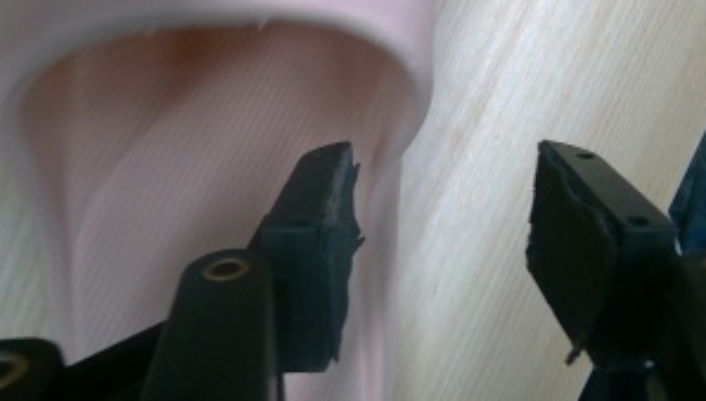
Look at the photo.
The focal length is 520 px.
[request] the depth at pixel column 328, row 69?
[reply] Somewhere near 16.2 cm.
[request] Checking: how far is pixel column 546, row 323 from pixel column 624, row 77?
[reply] About 9.3 cm.
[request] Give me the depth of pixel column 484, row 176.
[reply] 17.1 cm from the camera.
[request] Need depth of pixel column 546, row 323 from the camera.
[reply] That's 17.8 cm.
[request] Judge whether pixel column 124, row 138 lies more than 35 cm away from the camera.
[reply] No
